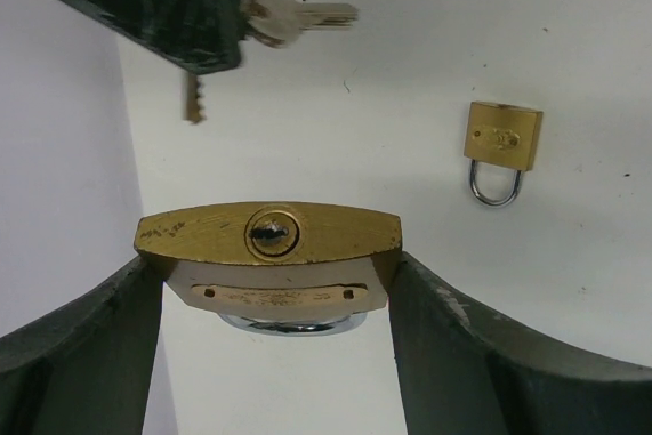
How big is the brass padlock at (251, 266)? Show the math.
Actual size ≈ 6.3 cm
Opposite edges: (149, 263), (394, 272)
Size in the image = √((394 - 149)² + (272 - 263)²) = 245 px
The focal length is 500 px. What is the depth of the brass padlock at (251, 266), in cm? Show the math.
Depth = focal length · actual size / size in the image = 500 · 6.3 / 245 = 12.9 cm
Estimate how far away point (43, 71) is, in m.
0.612
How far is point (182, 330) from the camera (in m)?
0.692
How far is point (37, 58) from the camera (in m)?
0.605
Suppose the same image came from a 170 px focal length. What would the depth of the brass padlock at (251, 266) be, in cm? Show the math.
Depth = focal length · actual size / size in the image = 170 · 6.3 / 245 = 4.4 cm
